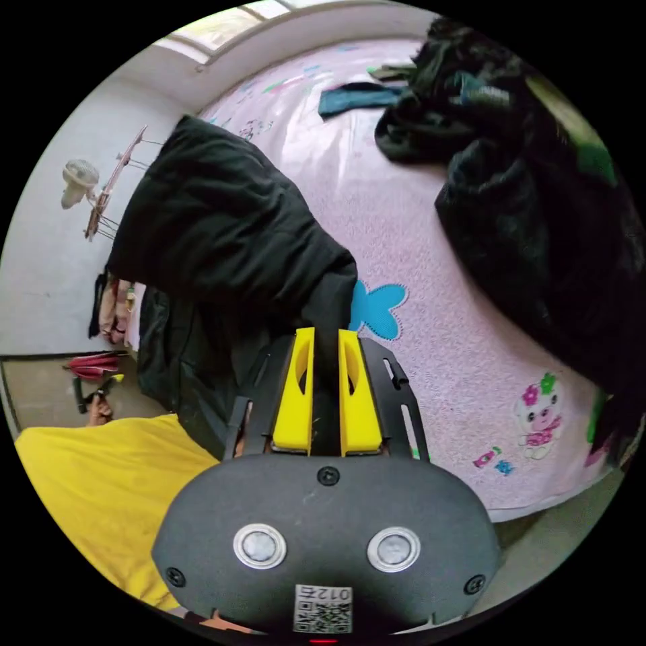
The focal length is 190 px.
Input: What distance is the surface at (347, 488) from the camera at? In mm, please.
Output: Approximately 40 mm.
